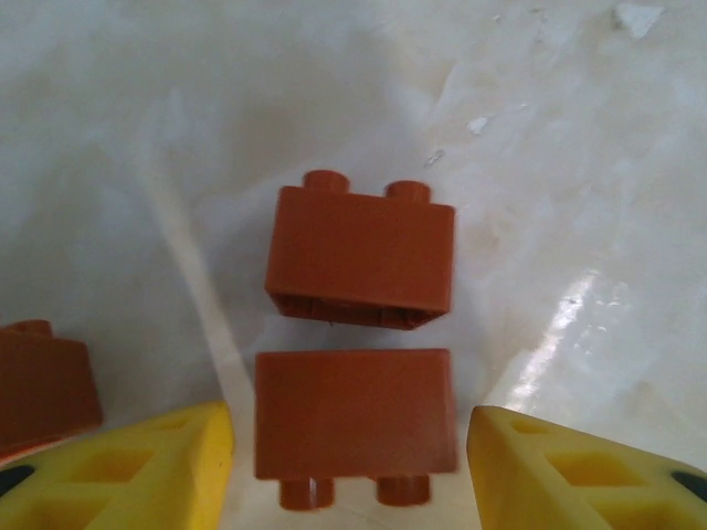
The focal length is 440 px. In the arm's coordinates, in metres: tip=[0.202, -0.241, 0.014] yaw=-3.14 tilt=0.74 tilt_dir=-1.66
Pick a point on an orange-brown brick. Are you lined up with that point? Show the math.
Orange-brown brick: at (354, 414)
Going straight down, the gripper lands at: (349, 427)
Gap right in the picture ≈ -0.002 m
Gap up in the picture ≈ 0.003 m
Picture right, in the arm's axes = (cos(yaw), sin(yaw)) = (cos(-3.14), sin(-3.14)) = (-1.000, -0.002)
Picture up, in the arm's axes = (-sin(yaw), cos(yaw)) = (0.002, -1.000)
Move = gap right × picture right + gap up × picture up = -0.002 × (-1.000, -0.002) + 0.003 × (0.002, -1.000) = (0.002, -0.003) m
Goal = tip + move = (0.202, -0.241) + (0.002, -0.003) = (0.204, -0.244) m
Distance to move = √(0.002² + (-0.003)²) = 0.004 m
Lined up (within 0.02 m)? 0.004 < 0.02, so yes
